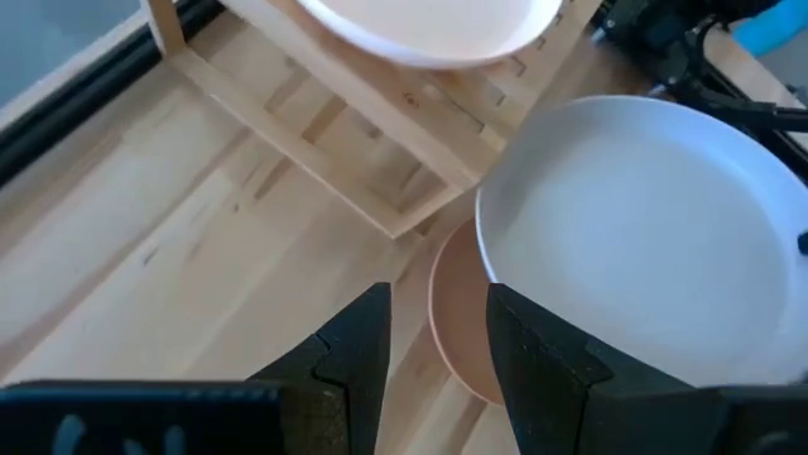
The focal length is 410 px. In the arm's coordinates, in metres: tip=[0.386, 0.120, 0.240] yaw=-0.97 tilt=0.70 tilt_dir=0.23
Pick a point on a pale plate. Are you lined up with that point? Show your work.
Pale plate: pixel (644, 209)
Spot straight below the gripper: (333, 338)
Error right in the image ≈ 0.226 m
Error up in the image ≈ 0.097 m
Image right, in the arm's axes = (cos(yaw), sin(yaw)) = (cos(-0.97), sin(-0.97)) = (0.565, -0.825)
Image up, in the arm's axes = (-sin(yaw), cos(yaw)) = (0.825, 0.565)
Move = error right × image right + error up × image up = 0.226 × (0.565, -0.825) + 0.097 × (0.825, 0.565) = (0.208, -0.132) m
New position = tip + move = (0.386, 0.120) + (0.208, -0.132) = (0.594, -0.012) m
Distance to move = √(0.208² + (-0.132)²) = 0.246 m
Lined up (within 0.02 m)? 0.246 ≥ 0.02, so no
